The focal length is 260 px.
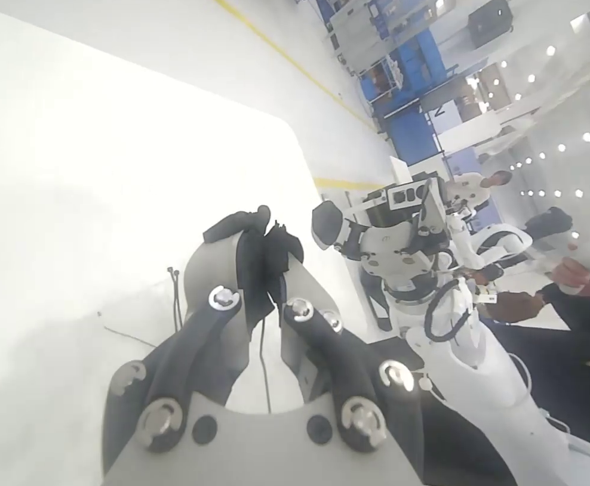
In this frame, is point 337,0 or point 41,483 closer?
point 41,483

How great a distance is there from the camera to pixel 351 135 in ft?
13.417

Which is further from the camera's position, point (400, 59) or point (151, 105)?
point (400, 59)

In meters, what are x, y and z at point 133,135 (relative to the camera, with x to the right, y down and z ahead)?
(-0.202, -0.134, 0.311)

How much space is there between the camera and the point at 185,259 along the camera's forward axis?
1.048ft

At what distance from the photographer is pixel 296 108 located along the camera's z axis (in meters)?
2.685

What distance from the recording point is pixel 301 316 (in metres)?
0.088

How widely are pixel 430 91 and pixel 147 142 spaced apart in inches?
227.93

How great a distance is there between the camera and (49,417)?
177 millimetres

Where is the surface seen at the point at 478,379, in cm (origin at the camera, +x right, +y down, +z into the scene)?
(21.2, 16.1, 33.9)

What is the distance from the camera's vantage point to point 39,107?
0.234 metres

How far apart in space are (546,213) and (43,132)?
298.4 centimetres

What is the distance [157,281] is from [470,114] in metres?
6.488

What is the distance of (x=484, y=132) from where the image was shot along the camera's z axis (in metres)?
5.315

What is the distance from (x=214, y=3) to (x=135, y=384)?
8.767 feet

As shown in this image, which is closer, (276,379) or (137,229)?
(137,229)

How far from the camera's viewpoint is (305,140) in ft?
8.697

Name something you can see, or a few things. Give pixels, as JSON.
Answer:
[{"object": "thin black zip tie", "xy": [266, 379]}]
